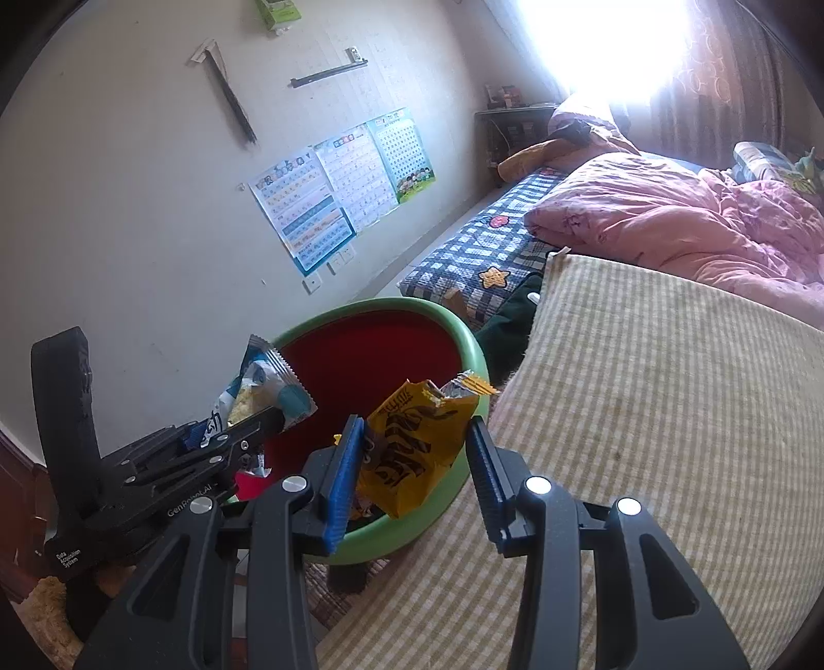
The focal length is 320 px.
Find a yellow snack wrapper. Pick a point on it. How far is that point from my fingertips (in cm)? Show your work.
Where the fingertips would meet: at (413, 436), depth: about 12.9 cm
Yellow snack wrapper: at (416, 431), depth: about 11.3 cm
Forward = object depth - fingertip depth = 11.3 - 12.9 = -1.6 cm
Right of the fingertips: about 0.1 cm
Down from the fingertips: about -0.6 cm
Straight-line distance = sqrt(forward^2 + right^2 + down^2) = sqrt((-1.6)^2 + 0.1^2 + (-0.6)^2) = 1.7 cm
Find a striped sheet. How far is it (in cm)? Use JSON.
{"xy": [670, 391], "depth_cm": 18.2}
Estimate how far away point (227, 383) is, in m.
1.347
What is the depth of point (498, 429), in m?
0.220
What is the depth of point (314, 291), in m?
1.575
